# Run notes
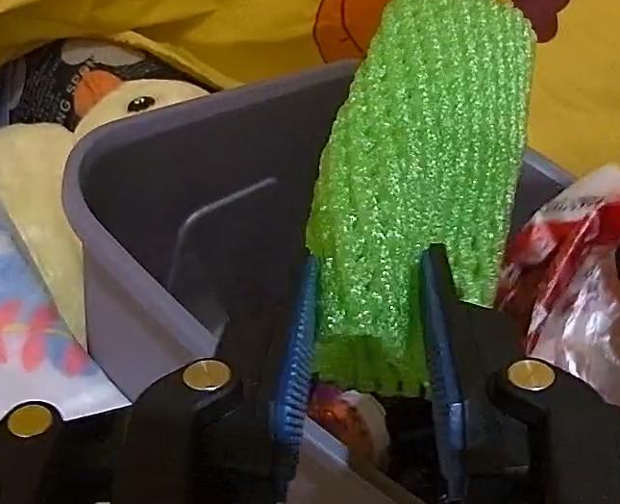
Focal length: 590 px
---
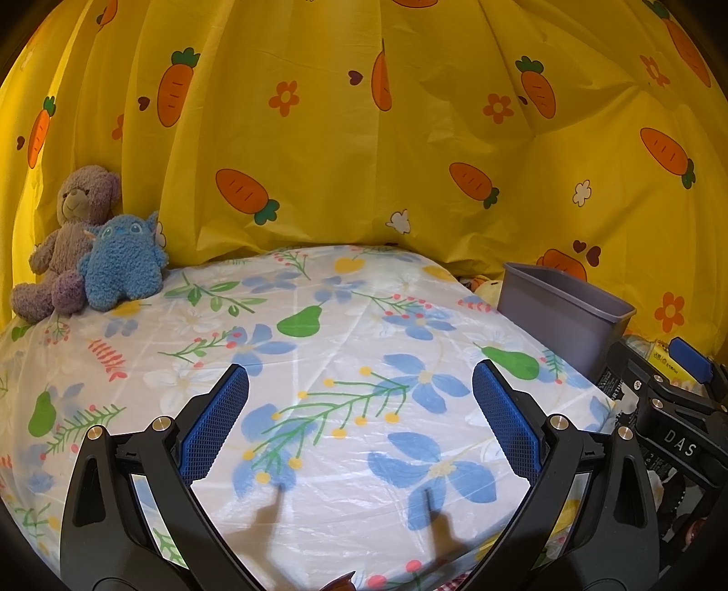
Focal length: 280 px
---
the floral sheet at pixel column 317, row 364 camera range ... 30.2 cm
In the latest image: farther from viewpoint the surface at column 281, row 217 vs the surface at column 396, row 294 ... the surface at column 281, row 217
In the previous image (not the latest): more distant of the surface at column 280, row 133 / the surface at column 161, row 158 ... the surface at column 280, row 133
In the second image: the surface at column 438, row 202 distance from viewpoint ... 65.1 cm
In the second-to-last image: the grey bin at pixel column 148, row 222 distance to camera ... 24.7 cm
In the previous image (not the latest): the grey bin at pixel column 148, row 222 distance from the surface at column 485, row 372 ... 19.0 cm
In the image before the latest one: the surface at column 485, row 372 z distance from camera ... 8.7 cm
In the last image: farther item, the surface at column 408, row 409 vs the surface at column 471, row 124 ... the surface at column 471, row 124
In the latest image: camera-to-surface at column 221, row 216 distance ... 53.2 cm
